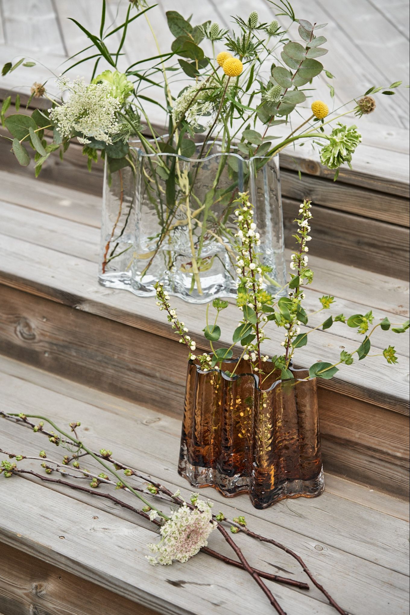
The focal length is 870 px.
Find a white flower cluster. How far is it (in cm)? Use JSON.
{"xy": [180, 327], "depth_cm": 113.5}
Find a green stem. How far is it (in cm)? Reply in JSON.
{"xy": [96, 458], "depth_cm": 118.8}
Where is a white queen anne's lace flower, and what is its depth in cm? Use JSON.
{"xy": [86, 111], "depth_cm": 114.0}
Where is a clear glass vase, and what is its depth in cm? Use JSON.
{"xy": [188, 223], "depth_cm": 126.2}
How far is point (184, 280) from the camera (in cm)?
133.9
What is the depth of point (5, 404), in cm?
138.6
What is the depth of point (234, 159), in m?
1.23
